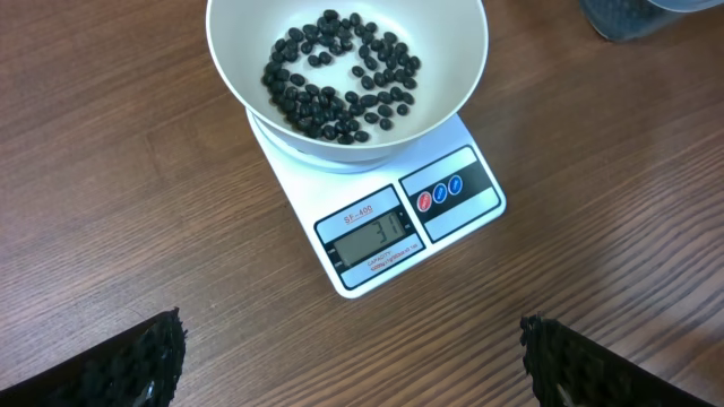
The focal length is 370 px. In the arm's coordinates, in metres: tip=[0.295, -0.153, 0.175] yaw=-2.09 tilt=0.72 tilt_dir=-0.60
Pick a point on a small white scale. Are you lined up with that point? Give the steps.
Small white scale: at (386, 209)
Spot straight below the gripper: (343, 313)
Offset right in the picture: about 0.029 m
Offset up in the picture: about 0.076 m
Picture right, in the arm's axes = (cos(yaw), sin(yaw)) = (cos(-2.09), sin(-2.09)) = (-0.496, -0.868)
Picture up, in the arm's axes = (-sin(yaw), cos(yaw)) = (0.868, -0.496)
Move = offset right * picture right + offset up * picture up = 0.029 * (-0.496, -0.868) + 0.076 * (0.868, -0.496) = (0.052, -0.063) m
Target = tip + move = (0.295, -0.153) + (0.052, -0.063) = (0.347, -0.216) m
Length of the move = sqrt(0.052^2 + (-0.063)^2) = 0.082 m
Lined up (within 0.02 m)? 0.082 >= 0.02, so no
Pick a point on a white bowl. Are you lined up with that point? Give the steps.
White bowl: at (441, 27)
Spot straight below the gripper: (343, 313)
Offset right in the picture: about 0.064 m
Offset up in the picture: about 0.200 m
Picture right, in the arm's axes = (cos(yaw), sin(yaw)) = (cos(-2.09), sin(-2.09)) = (-0.496, -0.868)
Picture up, in the arm's axes = (-sin(yaw), cos(yaw)) = (0.868, -0.496)
Move = offset right * picture right + offset up * picture up = 0.064 * (-0.496, -0.868) + 0.200 * (0.868, -0.496) = (0.142, -0.155) m
Target = tip + move = (0.295, -0.153) + (0.142, -0.155) = (0.437, -0.308) m
Length of the move = sqrt(0.142^2 + (-0.155)^2) = 0.210 m
Lined up (within 0.02 m)? 0.210 >= 0.02, so no
